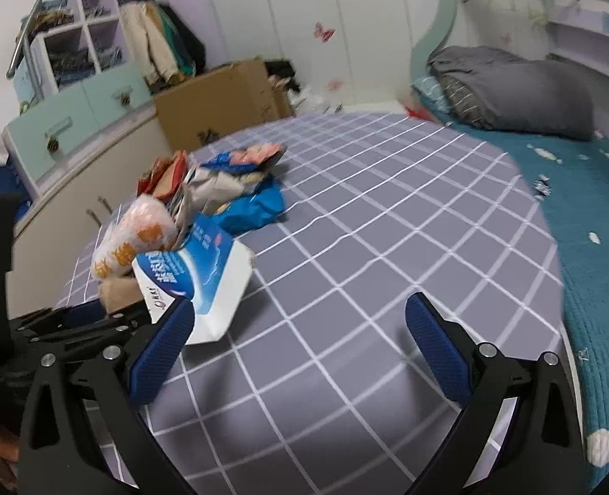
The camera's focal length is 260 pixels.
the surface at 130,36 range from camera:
72.5 cm
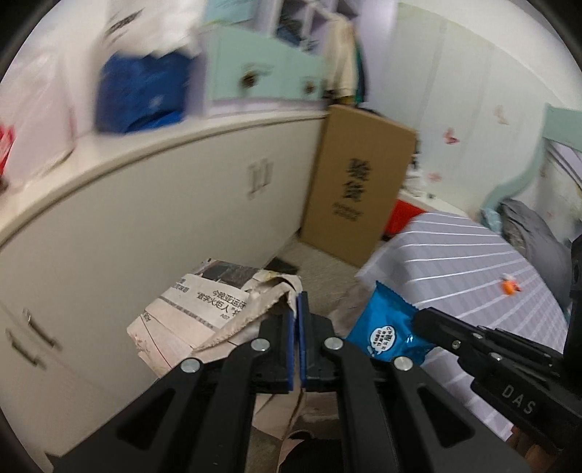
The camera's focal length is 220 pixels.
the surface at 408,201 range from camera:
131.3 cm
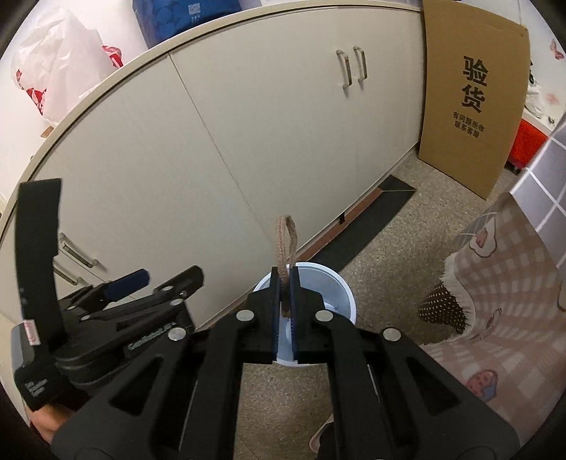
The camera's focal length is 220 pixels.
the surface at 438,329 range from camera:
50.6 cm
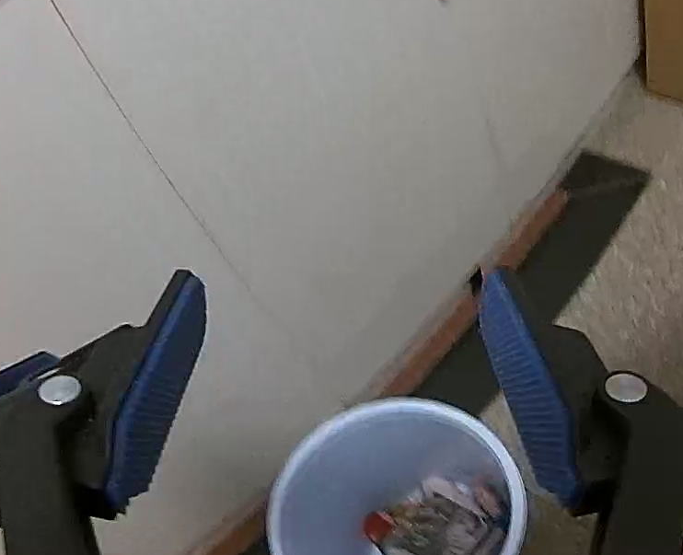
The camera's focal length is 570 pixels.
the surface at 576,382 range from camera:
8.4 cm
